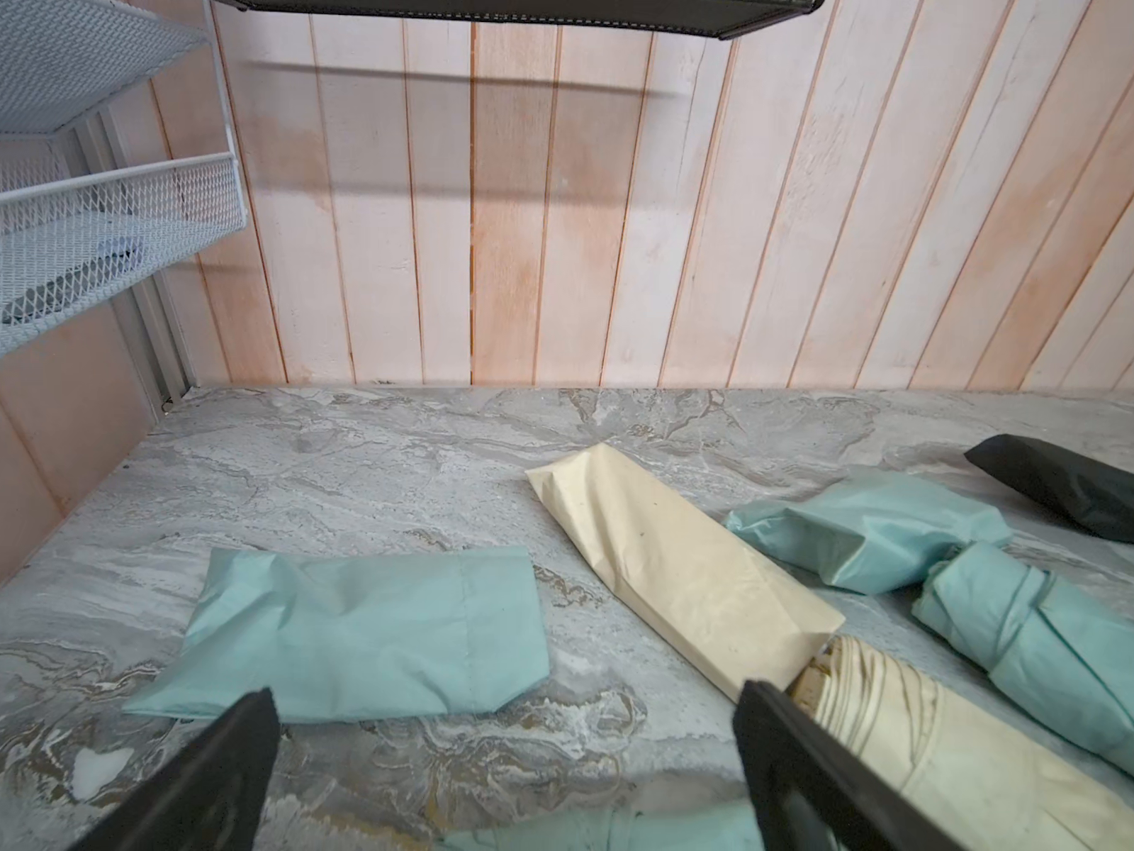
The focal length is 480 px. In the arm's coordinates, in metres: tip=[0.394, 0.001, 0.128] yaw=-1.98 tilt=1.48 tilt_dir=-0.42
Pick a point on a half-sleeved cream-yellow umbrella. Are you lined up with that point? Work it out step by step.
Half-sleeved cream-yellow umbrella: at (905, 736)
Going straight down, the gripper lands: below the picture
Error right in the picture: about 0.144 m
Error up in the picture: about 0.035 m
Picture right, in the arm's axes = (cos(yaw), sin(yaw)) = (cos(-1.98), sin(-1.98)) = (-0.398, -0.917)
Picture up, in the arm's axes = (-sin(yaw), cos(yaw)) = (0.917, -0.398)
Move = error right * picture right + error up * picture up = 0.144 * (-0.398, -0.917) + 0.035 * (0.917, -0.398) = (-0.025, -0.146) m
Goal = tip + move = (0.394, 0.001) + (-0.025, -0.146) = (0.369, -0.145) m
Distance to move = sqrt((-0.025)^2 + (-0.146)^2) = 0.148 m
Lined up (within 0.02 m)? 0.148 >= 0.02, so no
